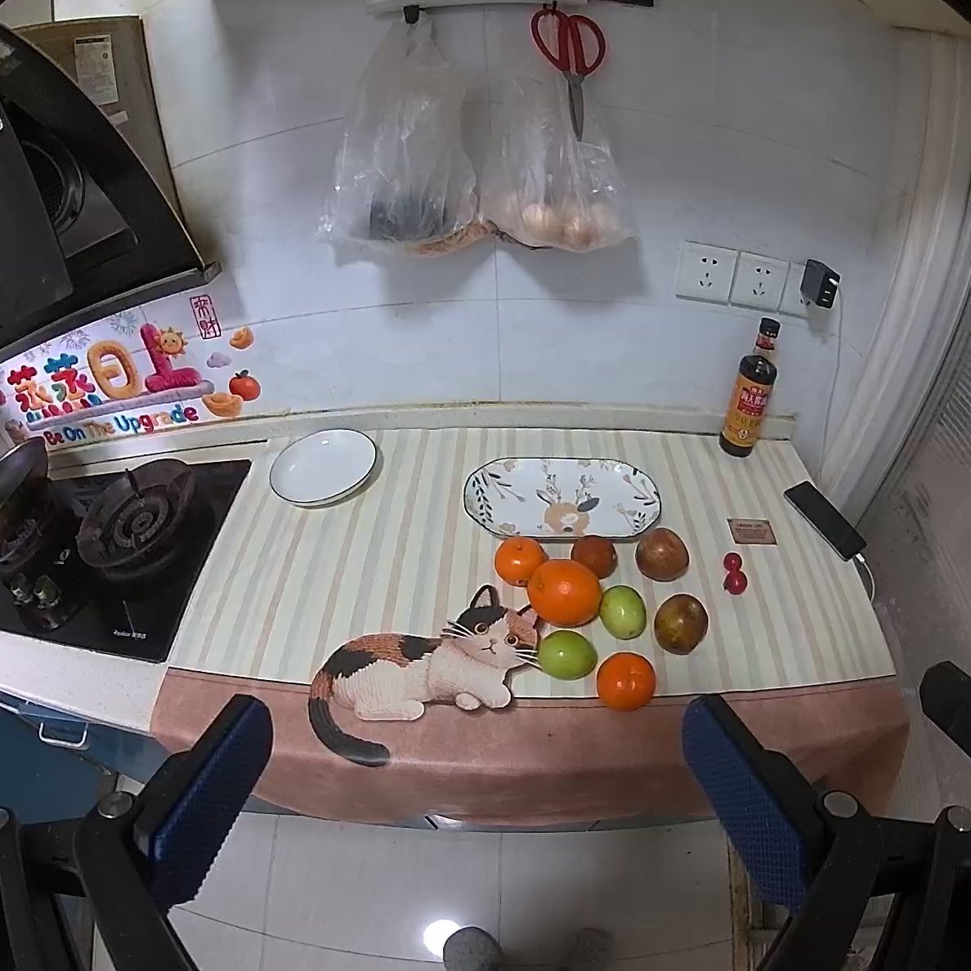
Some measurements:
the oval patterned dish located at (x=541, y=498) ↔ the small brown card located at (x=749, y=531) distance:
313mm
camera-to-phone distance:
628mm
longest extent of the oval patterned dish located at (x=541, y=498):
277mm
